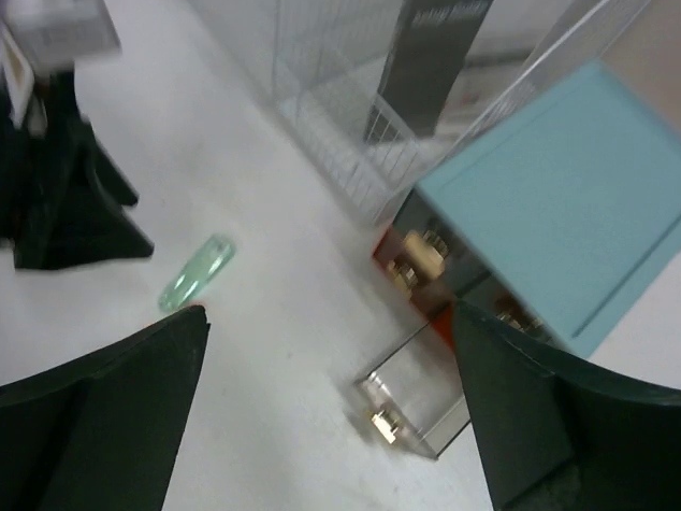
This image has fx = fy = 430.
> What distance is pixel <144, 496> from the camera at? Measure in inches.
4.0 in
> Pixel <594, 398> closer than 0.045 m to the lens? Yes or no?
no
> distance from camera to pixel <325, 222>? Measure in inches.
17.0 in
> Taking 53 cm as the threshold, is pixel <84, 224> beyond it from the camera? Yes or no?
no
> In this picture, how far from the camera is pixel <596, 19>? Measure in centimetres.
38.7 cm
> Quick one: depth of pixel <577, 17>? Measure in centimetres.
37.1 cm
